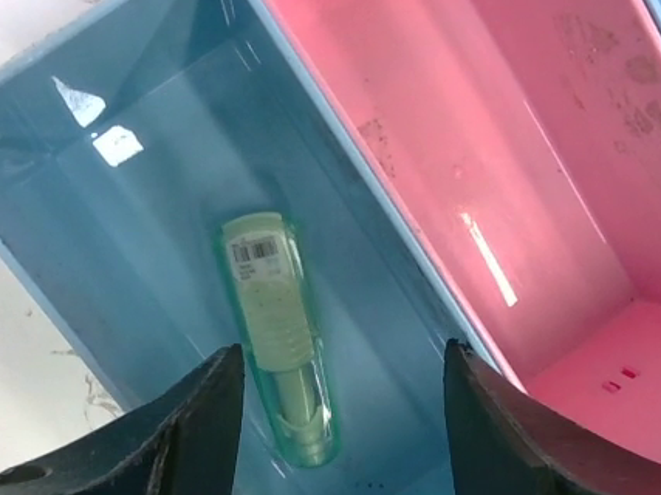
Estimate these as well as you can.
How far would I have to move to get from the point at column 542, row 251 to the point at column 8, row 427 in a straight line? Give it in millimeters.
189 mm

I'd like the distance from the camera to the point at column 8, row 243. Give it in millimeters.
128 mm

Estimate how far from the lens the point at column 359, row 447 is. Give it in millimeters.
208 mm

